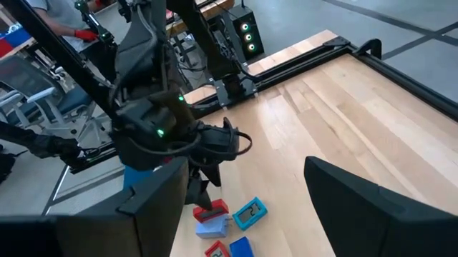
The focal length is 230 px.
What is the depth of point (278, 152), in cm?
55.0
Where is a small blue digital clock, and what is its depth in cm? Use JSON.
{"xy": [253, 210], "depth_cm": 45.9}
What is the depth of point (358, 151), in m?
0.473
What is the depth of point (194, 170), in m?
0.341
